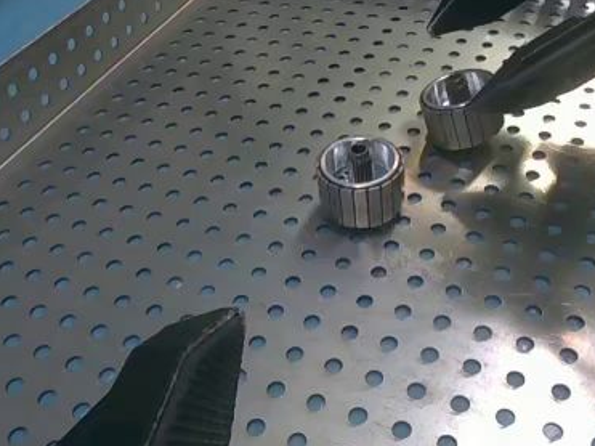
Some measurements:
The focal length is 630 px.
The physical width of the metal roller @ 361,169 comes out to 32 mm.
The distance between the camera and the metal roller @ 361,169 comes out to 249 mm.
